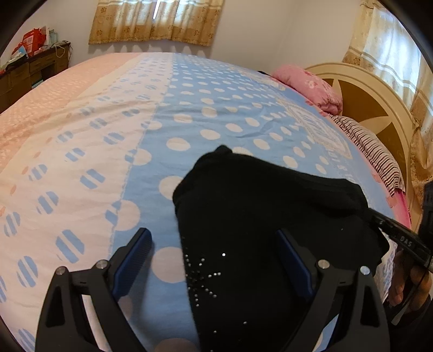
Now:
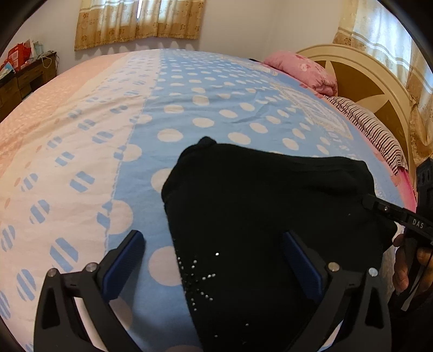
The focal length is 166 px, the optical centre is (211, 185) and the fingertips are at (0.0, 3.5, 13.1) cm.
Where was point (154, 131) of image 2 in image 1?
[164, 139]
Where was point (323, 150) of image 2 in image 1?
[321, 169]
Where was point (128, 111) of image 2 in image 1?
[139, 115]
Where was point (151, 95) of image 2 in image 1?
[163, 101]
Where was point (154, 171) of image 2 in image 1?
[161, 177]
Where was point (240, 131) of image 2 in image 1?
[244, 146]
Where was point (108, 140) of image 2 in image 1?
[119, 142]
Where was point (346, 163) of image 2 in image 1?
[347, 185]
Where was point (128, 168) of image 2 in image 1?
[138, 171]
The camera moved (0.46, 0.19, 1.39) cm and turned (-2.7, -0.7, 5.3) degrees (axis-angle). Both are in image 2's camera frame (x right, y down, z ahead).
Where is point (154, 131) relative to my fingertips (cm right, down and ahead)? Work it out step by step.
In image 1: (164, 139)
Lens distortion: small
Corrected for the turn = (164, 139) rotated by (2.7, 0.7, -5.3) degrees = (161, 135)
Disparity in x = 161 - 154 = 7 px, too small to triangulate
Estimated depth ≈ 18.7 cm
Right of the camera ≈ -6.9 cm
Down from the camera ≈ -6.5 cm
From the fingertips = (right, down, depth) - fingertips = (-6.9, -6.5, 18.7) - (0.0, 3.5, 13.1) = (-6.9, -10.0, 5.6) cm
Would closing now pinch that exact spot? no
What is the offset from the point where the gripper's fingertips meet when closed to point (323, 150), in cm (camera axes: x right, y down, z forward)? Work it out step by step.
In image 1: (321, 169)
Lens distortion: too large to triangulate
Estimated depth ≈ 25.4 cm
Right of the camera ≈ 21.1 cm
Down from the camera ≈ -6.5 cm
From the fingertips = (right, down, depth) - fingertips = (21.1, -6.5, 25.4) - (0.0, 3.5, 13.1) = (21.1, -10.0, 12.3) cm
Would closing now pinch that exact spot? no
